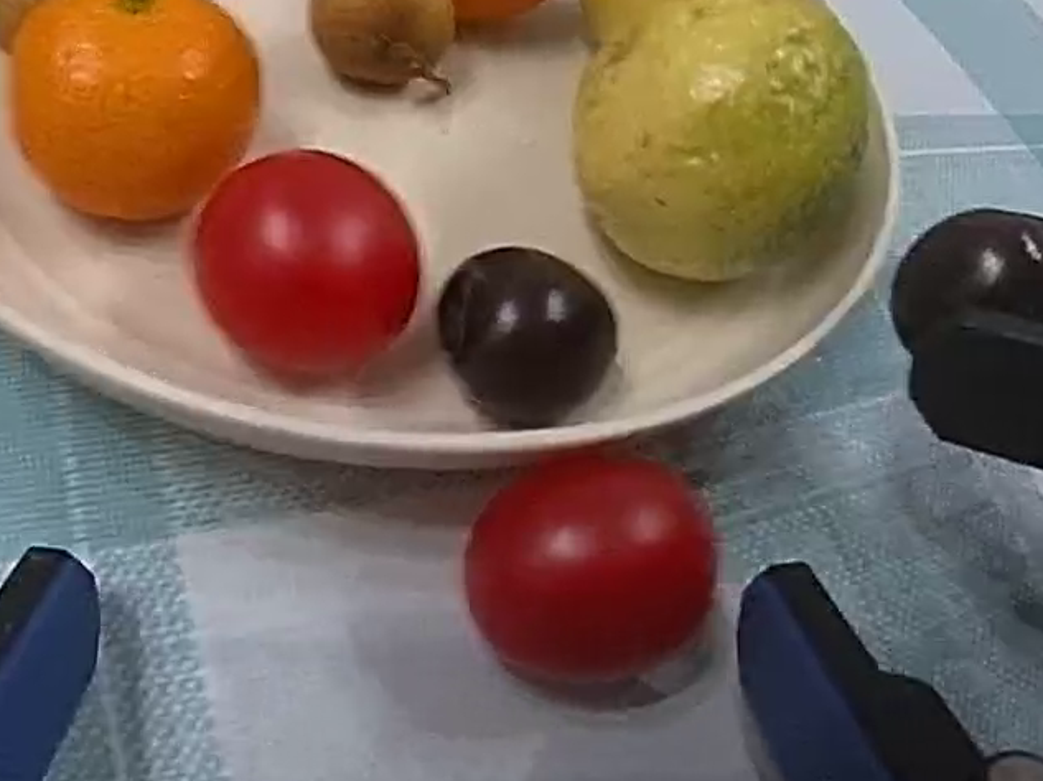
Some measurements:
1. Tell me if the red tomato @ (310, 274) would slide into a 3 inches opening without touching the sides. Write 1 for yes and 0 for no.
1
